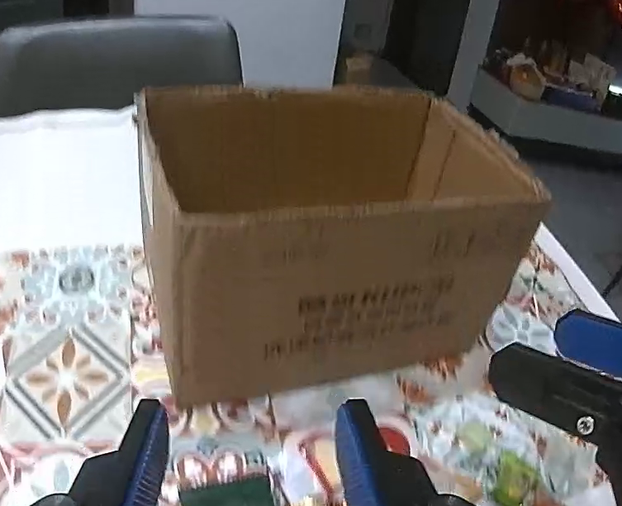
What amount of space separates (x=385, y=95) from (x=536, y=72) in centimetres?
213.8

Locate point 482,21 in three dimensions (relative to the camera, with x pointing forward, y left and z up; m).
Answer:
(2.384, -0.929, 1.216)

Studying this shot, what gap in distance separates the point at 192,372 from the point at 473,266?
7.01 inches

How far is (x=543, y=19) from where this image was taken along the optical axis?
226.3 centimetres

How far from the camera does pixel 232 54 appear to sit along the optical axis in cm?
68.2

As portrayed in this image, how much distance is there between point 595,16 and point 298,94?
2644 millimetres

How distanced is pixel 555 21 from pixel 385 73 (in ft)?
4.143

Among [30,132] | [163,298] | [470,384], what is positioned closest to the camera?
[163,298]

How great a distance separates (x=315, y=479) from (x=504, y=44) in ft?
8.511

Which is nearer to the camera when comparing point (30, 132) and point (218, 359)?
point (218, 359)

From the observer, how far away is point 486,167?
345 mm

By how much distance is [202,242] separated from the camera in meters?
0.216

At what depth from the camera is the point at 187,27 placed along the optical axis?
0.655 m

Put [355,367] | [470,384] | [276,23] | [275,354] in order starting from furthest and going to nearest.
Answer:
[276,23] > [470,384] > [355,367] > [275,354]

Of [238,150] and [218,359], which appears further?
[238,150]

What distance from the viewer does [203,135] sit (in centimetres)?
33.6

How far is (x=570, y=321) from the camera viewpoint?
167 millimetres

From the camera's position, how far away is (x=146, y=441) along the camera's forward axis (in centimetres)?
10.1

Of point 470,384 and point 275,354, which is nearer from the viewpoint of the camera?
point 275,354

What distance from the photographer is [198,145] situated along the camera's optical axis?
34.1 centimetres

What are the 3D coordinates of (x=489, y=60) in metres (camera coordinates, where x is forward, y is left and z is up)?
(2.368, -0.930, 0.984)

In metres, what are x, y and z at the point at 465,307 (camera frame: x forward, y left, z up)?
(0.330, -0.104, -0.036)

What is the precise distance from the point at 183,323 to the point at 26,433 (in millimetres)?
136
